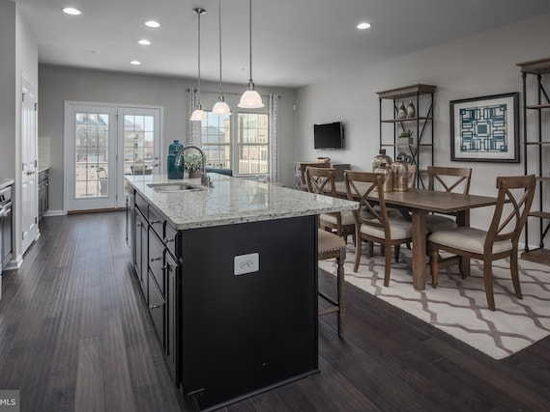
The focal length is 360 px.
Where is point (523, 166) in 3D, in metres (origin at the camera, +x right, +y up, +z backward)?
(2.93, 0.47, -4.38)

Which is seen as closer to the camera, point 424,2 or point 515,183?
point 515,183

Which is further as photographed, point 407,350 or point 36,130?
point 36,130

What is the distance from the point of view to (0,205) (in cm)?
274

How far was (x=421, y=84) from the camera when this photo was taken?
5383 mm

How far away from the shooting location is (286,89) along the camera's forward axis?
28.2 feet

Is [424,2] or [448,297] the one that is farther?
[424,2]

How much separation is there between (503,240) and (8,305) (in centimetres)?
365

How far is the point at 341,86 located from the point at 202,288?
650 cm

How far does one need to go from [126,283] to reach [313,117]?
6.08m

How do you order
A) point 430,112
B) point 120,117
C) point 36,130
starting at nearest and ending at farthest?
point 36,130 < point 430,112 < point 120,117

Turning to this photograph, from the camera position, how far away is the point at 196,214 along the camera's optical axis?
5.00 feet

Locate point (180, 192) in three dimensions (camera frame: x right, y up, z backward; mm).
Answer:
(-626, 90, -2363)

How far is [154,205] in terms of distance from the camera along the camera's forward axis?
1847 millimetres

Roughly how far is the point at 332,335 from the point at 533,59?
408 cm

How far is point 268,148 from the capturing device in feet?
27.9

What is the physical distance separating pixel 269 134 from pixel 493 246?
6355mm

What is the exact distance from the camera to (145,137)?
7.22 meters

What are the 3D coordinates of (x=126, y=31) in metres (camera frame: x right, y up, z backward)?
(-1.89, 2.22, -4.52)

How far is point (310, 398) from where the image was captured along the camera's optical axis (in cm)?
164

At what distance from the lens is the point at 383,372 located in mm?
1844

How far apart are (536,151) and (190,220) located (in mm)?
4387

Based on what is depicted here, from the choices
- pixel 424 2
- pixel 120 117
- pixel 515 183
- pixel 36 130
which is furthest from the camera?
pixel 120 117
